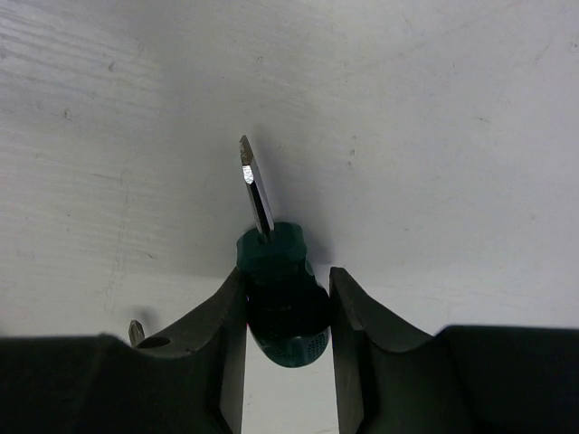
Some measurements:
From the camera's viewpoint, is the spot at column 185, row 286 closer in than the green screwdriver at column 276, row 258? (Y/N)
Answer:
N
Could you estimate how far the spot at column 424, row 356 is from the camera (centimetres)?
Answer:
4.3
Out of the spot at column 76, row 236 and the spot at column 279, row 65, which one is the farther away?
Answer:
spot at column 76, row 236
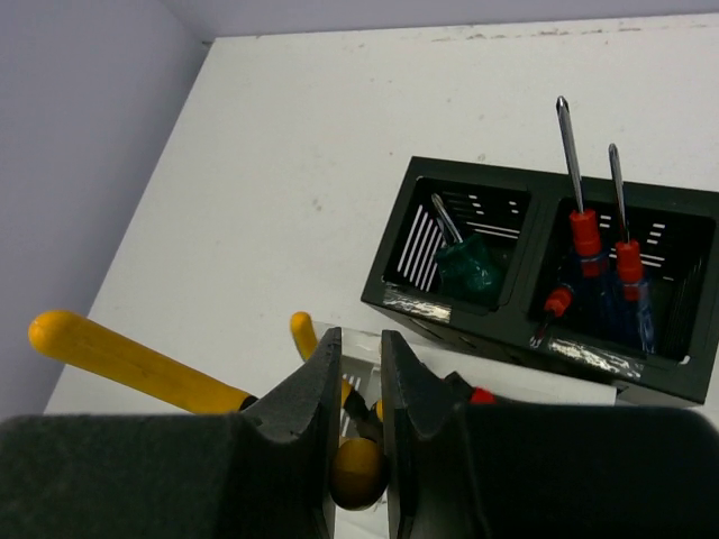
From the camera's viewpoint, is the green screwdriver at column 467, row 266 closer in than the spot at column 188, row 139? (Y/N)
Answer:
Y
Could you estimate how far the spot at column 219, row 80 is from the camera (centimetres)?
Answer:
63.8
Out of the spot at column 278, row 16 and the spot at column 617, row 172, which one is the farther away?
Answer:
spot at column 278, row 16
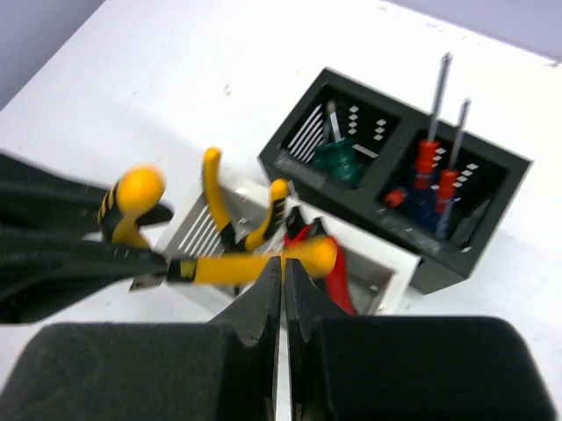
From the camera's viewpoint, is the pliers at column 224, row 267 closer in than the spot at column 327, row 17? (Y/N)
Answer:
Y
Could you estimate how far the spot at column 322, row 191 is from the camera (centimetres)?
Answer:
27.3
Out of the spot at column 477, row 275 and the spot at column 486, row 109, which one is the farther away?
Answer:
spot at column 486, row 109
